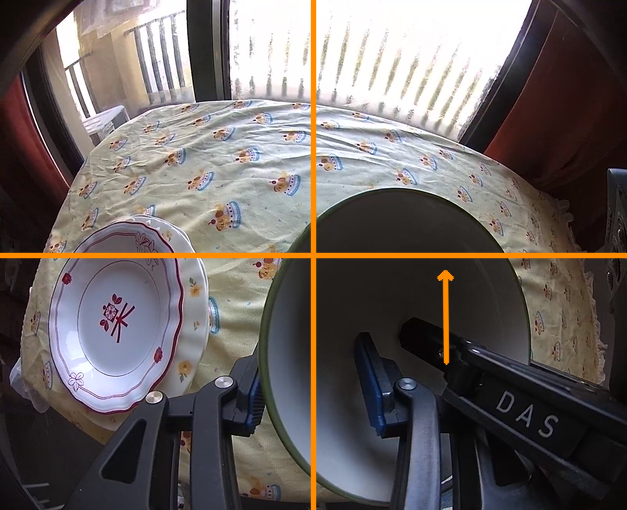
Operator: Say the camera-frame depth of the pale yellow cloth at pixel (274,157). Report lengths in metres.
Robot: ~0.307 metres
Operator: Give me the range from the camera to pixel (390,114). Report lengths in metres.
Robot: ~1.734 metres
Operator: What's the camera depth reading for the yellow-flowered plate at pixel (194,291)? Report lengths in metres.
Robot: ~0.177 metres
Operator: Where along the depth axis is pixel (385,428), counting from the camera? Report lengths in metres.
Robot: ~0.063 metres
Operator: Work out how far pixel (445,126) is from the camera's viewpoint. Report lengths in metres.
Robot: ~1.704 metres
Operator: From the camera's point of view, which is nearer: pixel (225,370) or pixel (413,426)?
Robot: pixel (413,426)
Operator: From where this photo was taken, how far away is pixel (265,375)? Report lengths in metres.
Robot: ~0.067 metres
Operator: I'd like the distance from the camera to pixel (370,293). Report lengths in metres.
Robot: ~0.124 metres
